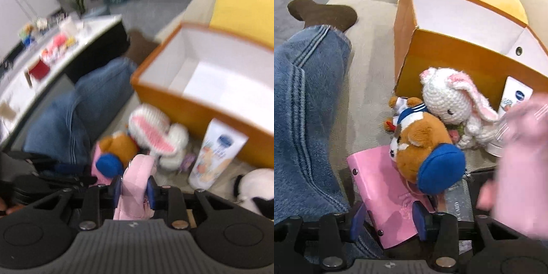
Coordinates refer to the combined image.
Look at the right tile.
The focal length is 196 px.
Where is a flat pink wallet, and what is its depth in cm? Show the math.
Location: (386, 194)
Edge pixels: (371, 148), (412, 236)
Size in the image = √((412 - 371)² + (236 - 148)²) = 97 px
Real size ≈ 10.0 cm
Depth = focal length × real size / size in the image = 196 × 10.0 / 97 = 20.2 cm
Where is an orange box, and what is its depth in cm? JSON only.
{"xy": [453, 57], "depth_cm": 17.9}
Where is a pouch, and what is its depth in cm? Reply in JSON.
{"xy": [538, 168], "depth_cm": 12.9}
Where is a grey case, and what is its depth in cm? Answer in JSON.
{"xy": [458, 202], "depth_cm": 18.2}
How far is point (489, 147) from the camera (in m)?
0.25
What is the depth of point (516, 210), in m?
0.14
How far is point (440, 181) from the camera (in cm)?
15.5
